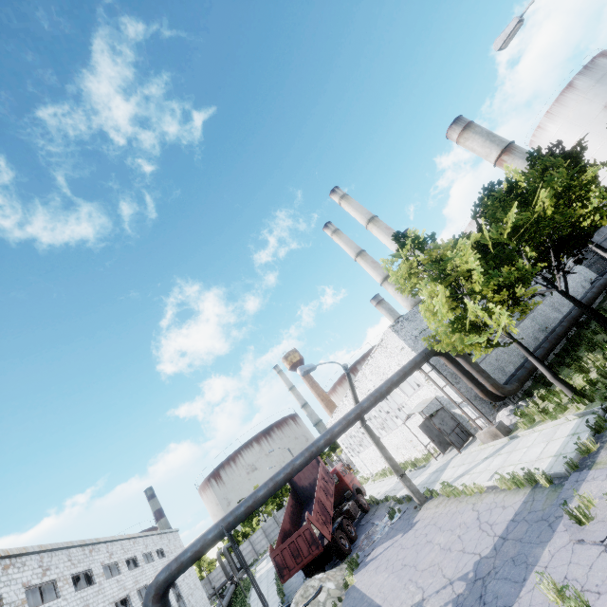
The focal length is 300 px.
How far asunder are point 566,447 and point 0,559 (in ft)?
83.5

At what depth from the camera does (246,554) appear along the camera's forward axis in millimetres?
57875

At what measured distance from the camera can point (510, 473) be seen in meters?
11.0

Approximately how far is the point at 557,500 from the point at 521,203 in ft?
48.6

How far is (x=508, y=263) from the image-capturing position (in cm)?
1329

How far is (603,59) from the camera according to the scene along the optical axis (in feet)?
262

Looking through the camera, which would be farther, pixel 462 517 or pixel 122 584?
pixel 122 584

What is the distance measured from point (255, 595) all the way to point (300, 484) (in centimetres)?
1590

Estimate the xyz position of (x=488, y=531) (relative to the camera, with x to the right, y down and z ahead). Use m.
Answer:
(5.52, 6.79, 9.03)

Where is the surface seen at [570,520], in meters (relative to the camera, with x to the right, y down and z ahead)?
(5.88, 4.78, 6.69)

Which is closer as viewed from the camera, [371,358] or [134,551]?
[371,358]

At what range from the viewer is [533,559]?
6859mm

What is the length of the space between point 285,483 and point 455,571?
645 cm

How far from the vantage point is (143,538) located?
3262cm

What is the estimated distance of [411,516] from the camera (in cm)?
1502

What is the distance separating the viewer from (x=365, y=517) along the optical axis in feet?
70.8

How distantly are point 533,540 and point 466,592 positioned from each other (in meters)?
2.13

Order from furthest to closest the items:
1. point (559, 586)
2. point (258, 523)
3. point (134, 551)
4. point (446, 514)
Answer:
1. point (258, 523)
2. point (134, 551)
3. point (446, 514)
4. point (559, 586)

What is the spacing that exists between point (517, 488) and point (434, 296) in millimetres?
8039

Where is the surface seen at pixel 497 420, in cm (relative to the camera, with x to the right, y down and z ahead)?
(1030, 622, 1612)

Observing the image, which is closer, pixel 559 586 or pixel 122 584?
pixel 559 586

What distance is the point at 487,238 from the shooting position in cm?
1437

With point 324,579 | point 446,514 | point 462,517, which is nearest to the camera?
point 462,517
